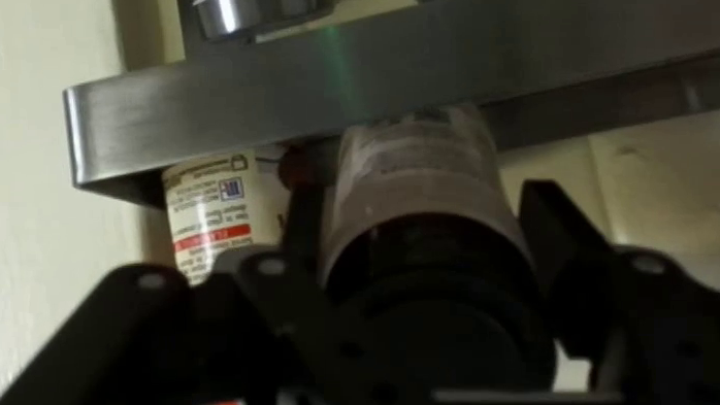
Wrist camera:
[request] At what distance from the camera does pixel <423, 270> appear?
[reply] 13.1 cm
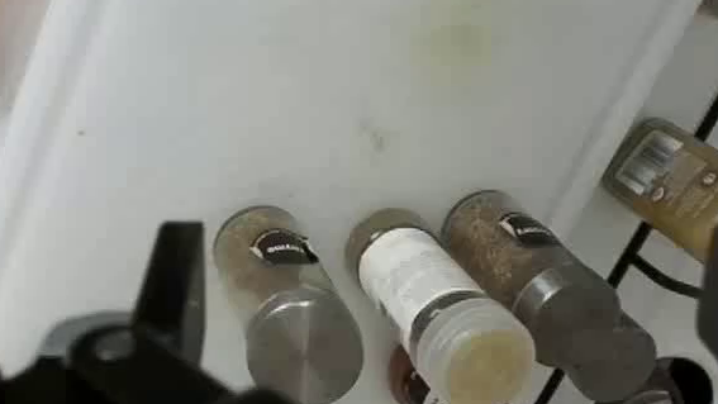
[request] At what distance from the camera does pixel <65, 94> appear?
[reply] 37.5 cm
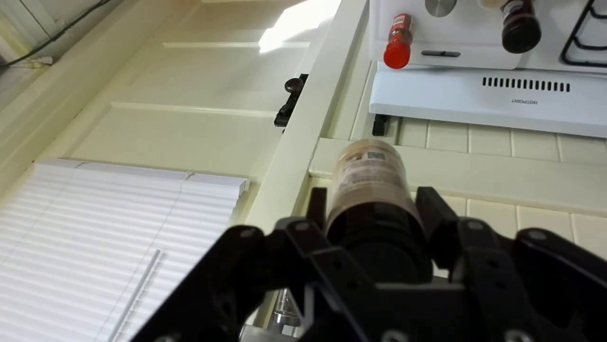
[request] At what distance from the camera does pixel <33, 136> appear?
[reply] 112.1 cm
